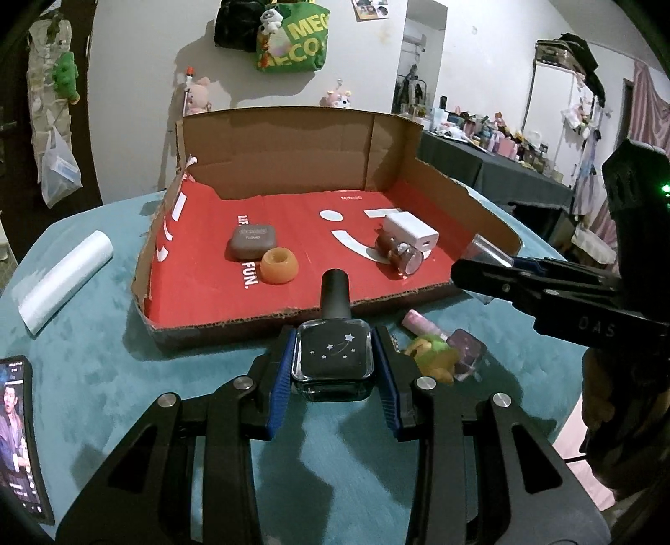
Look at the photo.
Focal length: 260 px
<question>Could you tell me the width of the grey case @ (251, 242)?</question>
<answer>I'd say 5.1 centimeters.</answer>
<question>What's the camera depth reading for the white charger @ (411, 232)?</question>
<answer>The depth is 29.3 centimeters.</answer>
